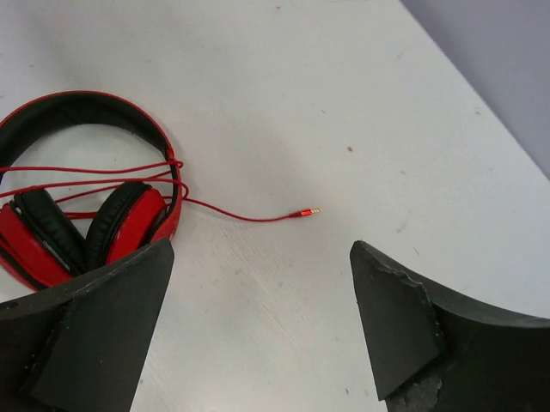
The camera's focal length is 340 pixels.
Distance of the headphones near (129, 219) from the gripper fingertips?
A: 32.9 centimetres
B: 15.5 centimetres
B
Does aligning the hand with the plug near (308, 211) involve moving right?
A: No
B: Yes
B
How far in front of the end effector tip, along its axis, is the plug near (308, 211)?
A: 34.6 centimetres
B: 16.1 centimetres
B
